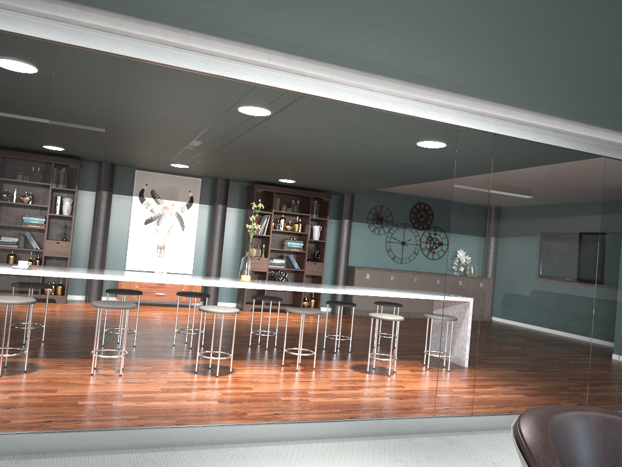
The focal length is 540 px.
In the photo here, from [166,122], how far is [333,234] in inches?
200

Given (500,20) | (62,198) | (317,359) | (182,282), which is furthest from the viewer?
(317,359)

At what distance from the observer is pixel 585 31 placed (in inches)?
87.5

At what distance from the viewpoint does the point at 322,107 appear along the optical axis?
3765 mm

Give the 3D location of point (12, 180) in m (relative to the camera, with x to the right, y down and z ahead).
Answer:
(-1.34, -0.24, 2.41)

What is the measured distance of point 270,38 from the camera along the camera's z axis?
2605mm

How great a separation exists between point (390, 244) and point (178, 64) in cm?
755

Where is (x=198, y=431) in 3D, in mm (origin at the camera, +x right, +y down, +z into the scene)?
(-568, 997, 2717)

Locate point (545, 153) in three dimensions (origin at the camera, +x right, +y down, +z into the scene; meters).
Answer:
(1.57, -0.53, 3.60)

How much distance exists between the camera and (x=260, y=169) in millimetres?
7099

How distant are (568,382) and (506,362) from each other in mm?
563

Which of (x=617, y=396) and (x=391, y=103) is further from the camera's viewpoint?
(x=617, y=396)

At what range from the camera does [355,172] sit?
6.66m

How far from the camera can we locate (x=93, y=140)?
2.55 metres

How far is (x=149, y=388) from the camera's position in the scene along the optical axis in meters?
3.66

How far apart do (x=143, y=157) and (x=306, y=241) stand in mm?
2943

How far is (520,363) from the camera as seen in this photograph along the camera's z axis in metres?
3.53

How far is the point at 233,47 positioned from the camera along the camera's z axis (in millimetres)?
2700

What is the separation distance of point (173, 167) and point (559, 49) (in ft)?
20.1

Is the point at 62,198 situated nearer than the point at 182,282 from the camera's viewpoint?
Yes

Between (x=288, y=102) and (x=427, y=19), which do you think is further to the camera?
(x=288, y=102)

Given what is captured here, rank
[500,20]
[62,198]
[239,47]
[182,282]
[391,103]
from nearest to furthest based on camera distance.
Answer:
[500,20] → [62,198] → [239,47] → [391,103] → [182,282]

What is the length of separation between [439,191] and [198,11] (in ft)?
23.8
